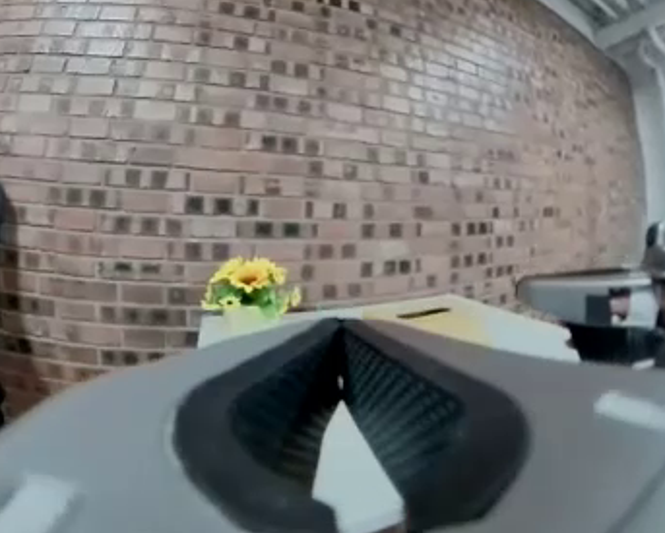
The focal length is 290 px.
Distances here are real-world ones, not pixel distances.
<question>I want to know how far the spot at (336, 169) is from the spot at (94, 2).</question>
<answer>approx. 88.2 centimetres</answer>
<question>distance from camera to the spot at (216, 37)?</question>
<answer>approx. 59.7 centimetres</answer>
<question>How far back from the lens is the spot at (94, 2)?</question>
<answer>approx. 44.5 centimetres</answer>
<question>Please tell me the depth of the spot at (183, 47) as seen from the camera.</question>
<answer>approx. 57.4 centimetres</answer>
